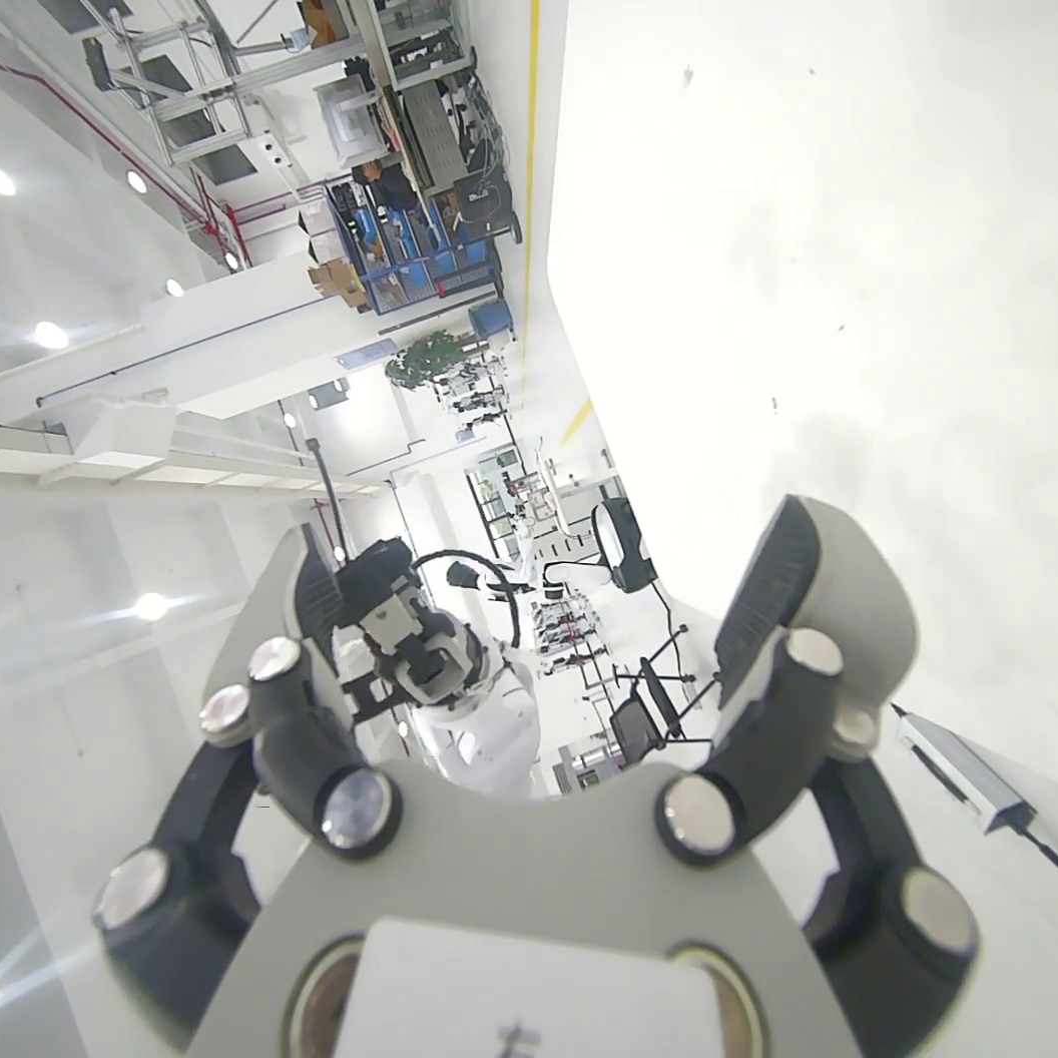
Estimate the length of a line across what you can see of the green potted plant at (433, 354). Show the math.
Physical size ≈ 113.9 cm
Edges: (391, 382), (458, 338)
Size in the image = √((458 − 391)² + (382 − 338)²) = 80 px
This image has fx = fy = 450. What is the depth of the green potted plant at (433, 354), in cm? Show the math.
Distance = focal length × physical size / size in the image = 450 × 113.9 / 80 = 640.7 cm
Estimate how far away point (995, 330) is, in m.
0.16
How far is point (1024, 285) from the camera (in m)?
0.15
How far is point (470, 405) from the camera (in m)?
7.03
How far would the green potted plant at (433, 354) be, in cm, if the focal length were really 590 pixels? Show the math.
Distance = focal length × physical size / size in the image = 590 × 113.9 / 80 = 840.0 cm
